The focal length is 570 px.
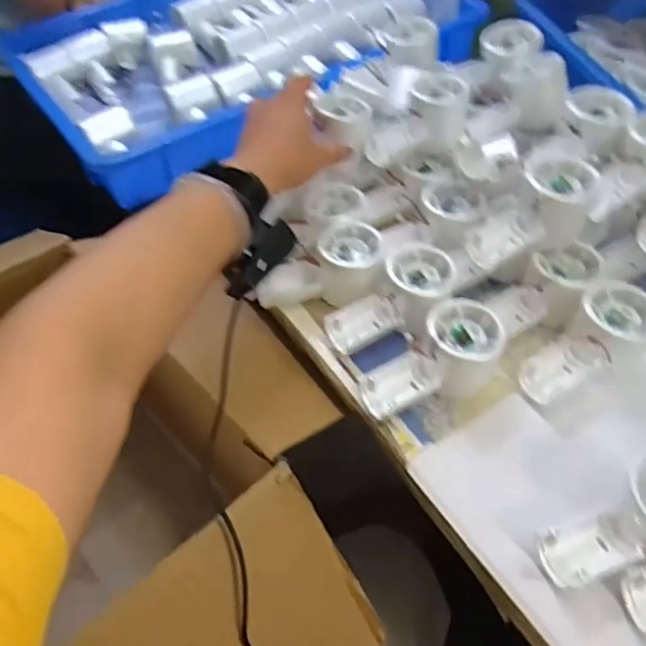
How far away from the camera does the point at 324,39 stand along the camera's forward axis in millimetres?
759

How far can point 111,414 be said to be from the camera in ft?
0.920

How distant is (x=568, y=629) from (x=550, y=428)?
139 millimetres

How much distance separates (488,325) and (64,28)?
0.717m

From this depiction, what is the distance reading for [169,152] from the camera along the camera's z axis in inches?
23.21

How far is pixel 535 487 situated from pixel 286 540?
18.8cm

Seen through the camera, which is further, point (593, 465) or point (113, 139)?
point (113, 139)

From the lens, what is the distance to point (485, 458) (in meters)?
0.443

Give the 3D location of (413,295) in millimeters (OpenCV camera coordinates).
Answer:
(74, -23, 480)

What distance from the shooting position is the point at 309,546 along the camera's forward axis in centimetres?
41.6

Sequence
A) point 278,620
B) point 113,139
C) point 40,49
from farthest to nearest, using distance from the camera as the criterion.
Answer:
point 40,49 > point 113,139 > point 278,620

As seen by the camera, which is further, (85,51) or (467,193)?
(85,51)

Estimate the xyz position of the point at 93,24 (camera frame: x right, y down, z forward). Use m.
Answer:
(-0.328, -0.427, 0.783)

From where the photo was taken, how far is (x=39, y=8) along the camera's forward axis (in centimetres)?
78.6

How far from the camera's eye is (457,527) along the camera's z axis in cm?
40.3

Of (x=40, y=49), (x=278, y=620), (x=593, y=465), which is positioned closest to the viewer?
(x=278, y=620)

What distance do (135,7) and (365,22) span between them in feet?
1.108

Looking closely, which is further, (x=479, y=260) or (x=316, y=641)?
(x=479, y=260)

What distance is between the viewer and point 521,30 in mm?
616

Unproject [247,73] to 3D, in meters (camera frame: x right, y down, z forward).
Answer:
(-0.094, -0.311, 0.694)

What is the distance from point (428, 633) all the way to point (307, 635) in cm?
24.8

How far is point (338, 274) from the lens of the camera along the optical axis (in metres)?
0.504

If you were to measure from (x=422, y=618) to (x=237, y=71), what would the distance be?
654 mm
